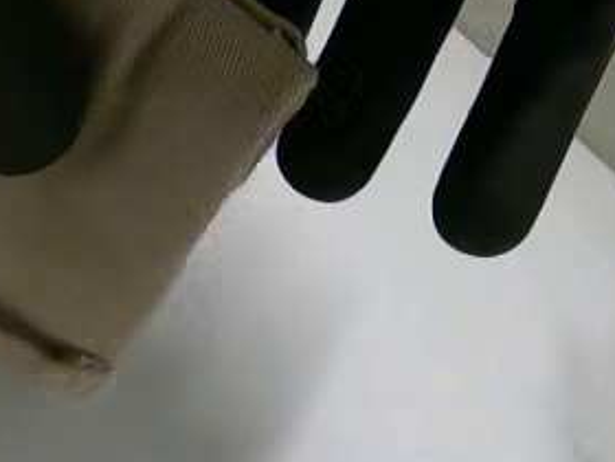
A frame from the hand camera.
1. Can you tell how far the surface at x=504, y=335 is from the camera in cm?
In camera coordinates, the surface at x=504, y=335 has a depth of 35.2 centimetres.
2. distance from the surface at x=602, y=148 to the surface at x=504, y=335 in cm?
A string stretched from the surface at x=602, y=148 to the surface at x=504, y=335 would measure 36.2 centimetres.
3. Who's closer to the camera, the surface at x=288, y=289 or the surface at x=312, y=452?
Comparing the surface at x=288, y=289 and the surface at x=312, y=452, the smaller distance from the camera belongs to the surface at x=312, y=452.
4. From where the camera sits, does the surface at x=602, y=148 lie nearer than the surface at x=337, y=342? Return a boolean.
false
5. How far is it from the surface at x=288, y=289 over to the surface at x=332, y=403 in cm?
A string stretched from the surface at x=288, y=289 to the surface at x=332, y=403 would measure 4.3 centimetres.
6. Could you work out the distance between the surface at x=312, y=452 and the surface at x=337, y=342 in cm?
Going straight from the surface at x=312, y=452 to the surface at x=337, y=342 covers 4.6 centimetres.
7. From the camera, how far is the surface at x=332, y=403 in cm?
The camera sees the surface at x=332, y=403 at a depth of 25.7 centimetres.
